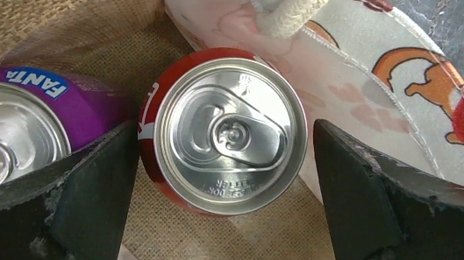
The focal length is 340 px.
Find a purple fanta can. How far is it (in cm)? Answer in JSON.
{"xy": [88, 106], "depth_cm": 11.6}
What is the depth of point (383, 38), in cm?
9.9
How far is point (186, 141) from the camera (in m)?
0.12
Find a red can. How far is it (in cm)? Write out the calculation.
Pixel: (222, 132)
Endpoints: (162, 74), (281, 192)
Span in the image = sqrt((281 - 162)^2 + (192 - 74)^2) = 168 px
Actual span: about 5.8 cm
Depth = focal length * actual span / span in the image = 340 * 5.8 / 168 = 11.7 cm
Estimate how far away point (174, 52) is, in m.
0.22
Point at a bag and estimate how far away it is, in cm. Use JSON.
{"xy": [74, 5], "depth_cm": 10.2}
